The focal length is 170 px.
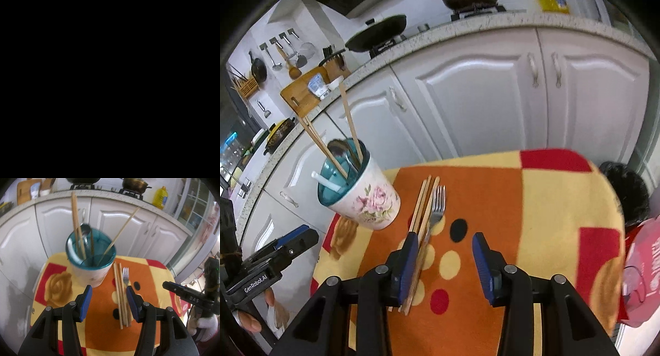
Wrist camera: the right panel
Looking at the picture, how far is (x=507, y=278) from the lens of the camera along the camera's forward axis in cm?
7.3

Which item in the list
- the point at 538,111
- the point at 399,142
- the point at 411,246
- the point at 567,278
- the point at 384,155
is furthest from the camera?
the point at 384,155

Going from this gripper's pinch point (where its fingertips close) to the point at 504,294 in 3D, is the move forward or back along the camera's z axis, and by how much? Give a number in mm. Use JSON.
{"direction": "back", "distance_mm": 63}

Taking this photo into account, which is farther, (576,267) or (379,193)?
(379,193)

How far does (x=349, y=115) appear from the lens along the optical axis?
173 mm

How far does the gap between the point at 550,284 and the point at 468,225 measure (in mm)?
178

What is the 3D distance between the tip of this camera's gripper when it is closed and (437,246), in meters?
0.12

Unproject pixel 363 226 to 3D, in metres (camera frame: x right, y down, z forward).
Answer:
(-0.166, 0.069, 0.327)

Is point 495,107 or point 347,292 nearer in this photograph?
point 347,292

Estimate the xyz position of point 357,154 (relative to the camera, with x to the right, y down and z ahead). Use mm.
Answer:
(-152, -72, 273)

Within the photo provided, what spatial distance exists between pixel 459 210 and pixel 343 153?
0.756 ft

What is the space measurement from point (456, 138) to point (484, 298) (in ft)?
1.86

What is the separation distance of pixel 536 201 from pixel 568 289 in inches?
7.17

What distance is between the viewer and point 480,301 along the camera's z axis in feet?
0.56

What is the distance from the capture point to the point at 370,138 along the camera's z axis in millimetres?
740

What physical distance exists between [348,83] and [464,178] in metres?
0.56

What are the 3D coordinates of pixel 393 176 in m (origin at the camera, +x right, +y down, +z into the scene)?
(-0.111, -0.041, 0.379)

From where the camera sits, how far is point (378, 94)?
0.51 meters

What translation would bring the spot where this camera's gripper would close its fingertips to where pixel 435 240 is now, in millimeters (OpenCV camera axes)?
(-10, 32, 119)

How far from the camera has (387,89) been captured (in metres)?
0.49

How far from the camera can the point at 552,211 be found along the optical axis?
0.650 feet

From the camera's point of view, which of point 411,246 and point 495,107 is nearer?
point 411,246

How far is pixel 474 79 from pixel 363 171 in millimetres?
411

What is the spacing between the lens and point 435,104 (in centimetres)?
51.3

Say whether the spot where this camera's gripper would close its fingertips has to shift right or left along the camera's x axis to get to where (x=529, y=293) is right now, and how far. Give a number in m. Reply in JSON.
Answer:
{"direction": "right", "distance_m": 0.038}

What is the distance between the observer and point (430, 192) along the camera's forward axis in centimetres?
30.5

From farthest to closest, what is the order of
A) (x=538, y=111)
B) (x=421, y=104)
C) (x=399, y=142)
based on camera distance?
(x=399, y=142) > (x=421, y=104) > (x=538, y=111)
